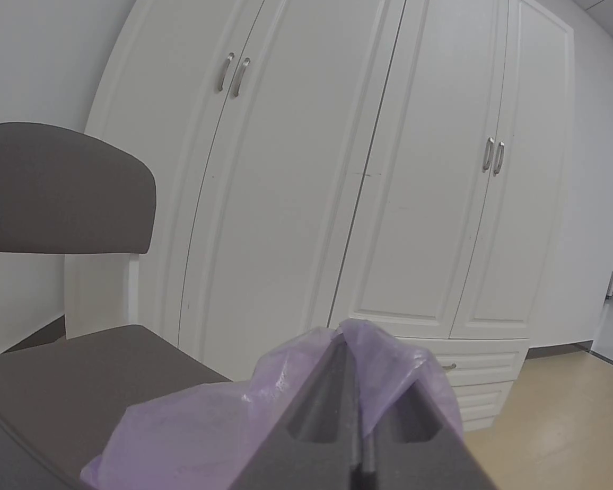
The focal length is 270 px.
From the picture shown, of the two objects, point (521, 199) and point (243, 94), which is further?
point (521, 199)

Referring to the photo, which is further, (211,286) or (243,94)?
(211,286)

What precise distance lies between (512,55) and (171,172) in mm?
1140

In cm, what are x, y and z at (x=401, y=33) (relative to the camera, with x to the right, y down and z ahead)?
(25.6, -60.7, 60.8)

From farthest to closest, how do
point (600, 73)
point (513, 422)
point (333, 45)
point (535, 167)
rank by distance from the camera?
1. point (600, 73)
2. point (513, 422)
3. point (535, 167)
4. point (333, 45)

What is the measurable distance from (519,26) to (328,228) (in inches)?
39.95

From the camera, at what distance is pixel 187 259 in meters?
0.717

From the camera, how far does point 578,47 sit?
41.97 inches

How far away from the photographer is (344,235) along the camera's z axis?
0.720m

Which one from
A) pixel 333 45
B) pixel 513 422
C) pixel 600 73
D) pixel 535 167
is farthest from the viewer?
pixel 600 73

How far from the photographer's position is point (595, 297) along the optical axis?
148.2 centimetres

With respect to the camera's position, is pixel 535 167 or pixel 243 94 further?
pixel 535 167

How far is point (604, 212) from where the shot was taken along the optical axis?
1334 millimetres

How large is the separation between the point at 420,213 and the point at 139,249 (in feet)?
2.294

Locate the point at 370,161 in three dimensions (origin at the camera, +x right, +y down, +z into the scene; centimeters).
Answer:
(16.6, -21.7, 68.3)

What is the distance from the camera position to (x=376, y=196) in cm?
70.3

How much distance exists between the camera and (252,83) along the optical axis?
2.078ft

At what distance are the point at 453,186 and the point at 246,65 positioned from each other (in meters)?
0.670

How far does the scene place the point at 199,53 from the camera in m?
0.610

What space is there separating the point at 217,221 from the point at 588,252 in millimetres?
2394

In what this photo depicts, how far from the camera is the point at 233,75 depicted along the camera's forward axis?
624 millimetres

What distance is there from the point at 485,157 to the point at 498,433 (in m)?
1.127

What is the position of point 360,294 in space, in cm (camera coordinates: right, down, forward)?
(14.7, 14.0, 75.5)
